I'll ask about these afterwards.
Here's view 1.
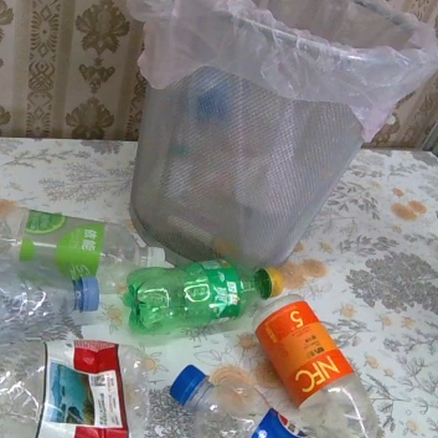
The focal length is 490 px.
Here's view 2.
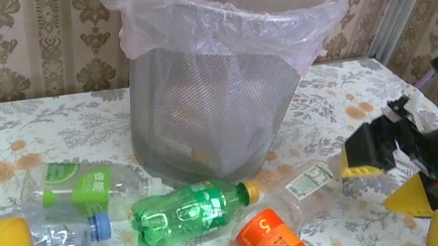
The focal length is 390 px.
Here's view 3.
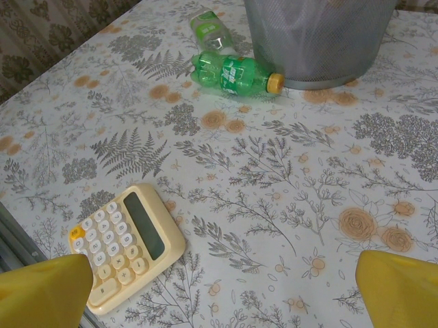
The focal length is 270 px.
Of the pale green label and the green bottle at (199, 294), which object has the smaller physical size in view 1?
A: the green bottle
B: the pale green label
B
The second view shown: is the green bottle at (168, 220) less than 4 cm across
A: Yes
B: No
B
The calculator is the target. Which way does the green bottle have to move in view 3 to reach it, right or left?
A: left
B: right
A
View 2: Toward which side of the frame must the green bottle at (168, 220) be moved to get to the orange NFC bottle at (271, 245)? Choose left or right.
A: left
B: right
B
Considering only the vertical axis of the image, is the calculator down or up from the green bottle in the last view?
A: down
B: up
A
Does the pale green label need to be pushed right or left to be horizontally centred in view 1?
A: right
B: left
A
